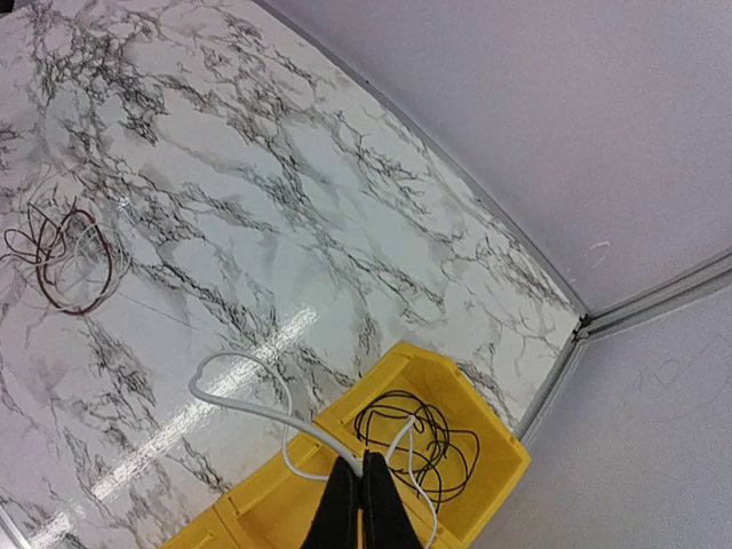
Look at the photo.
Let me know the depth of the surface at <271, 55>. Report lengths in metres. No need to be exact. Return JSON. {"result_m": 0.55}
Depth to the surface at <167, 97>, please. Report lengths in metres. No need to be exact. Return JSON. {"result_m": 0.46}
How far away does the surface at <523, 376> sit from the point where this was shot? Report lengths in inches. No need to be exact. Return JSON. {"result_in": 18}
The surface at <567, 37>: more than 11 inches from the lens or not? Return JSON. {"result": true}
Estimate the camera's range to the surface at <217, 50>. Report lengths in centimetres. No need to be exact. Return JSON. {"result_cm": 53}
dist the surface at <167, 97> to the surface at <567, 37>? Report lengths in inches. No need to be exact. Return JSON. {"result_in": 20}
